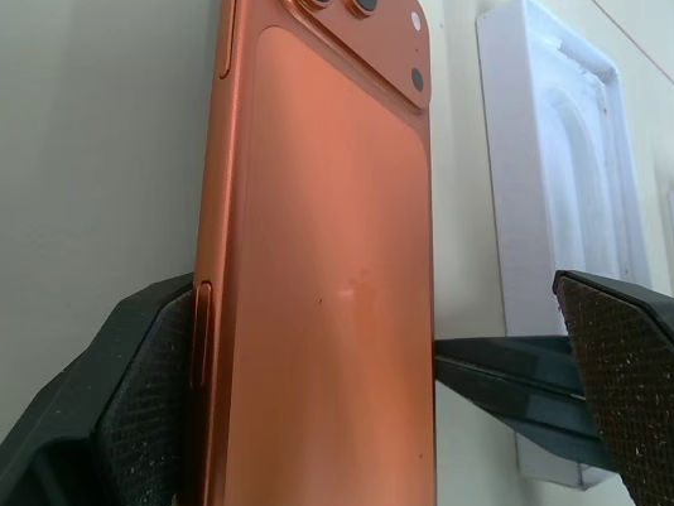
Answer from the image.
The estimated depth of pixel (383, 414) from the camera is 112 mm.
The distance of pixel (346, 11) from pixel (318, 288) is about 67 mm.
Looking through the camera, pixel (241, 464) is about 79 mm away.
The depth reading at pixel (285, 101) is 98 mm.
